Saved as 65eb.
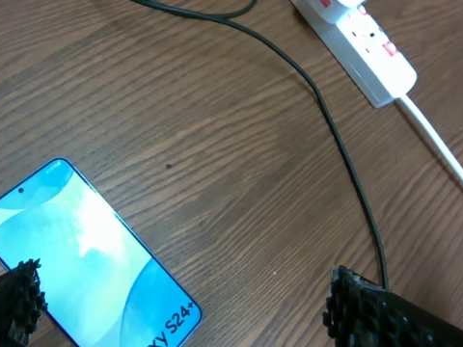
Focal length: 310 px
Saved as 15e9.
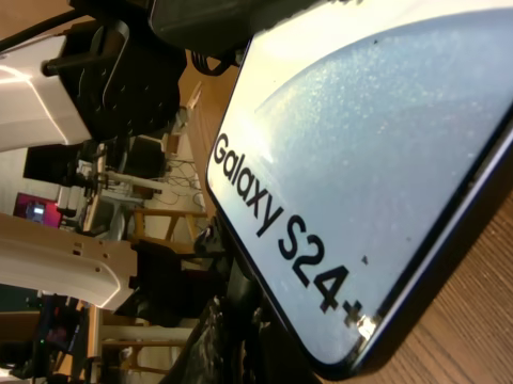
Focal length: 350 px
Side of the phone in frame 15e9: right.
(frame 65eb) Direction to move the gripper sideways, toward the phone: left.
